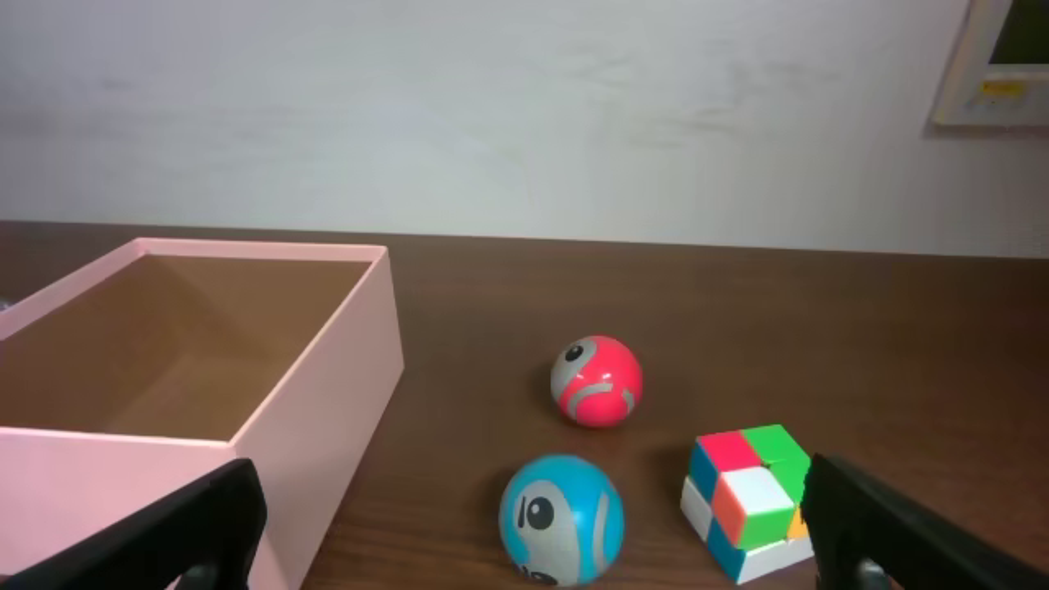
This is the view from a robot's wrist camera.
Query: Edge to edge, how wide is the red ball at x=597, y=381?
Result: 5.7 cm
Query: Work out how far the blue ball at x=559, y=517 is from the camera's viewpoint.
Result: 23.2 cm
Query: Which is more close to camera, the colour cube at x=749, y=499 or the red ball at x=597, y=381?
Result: the colour cube
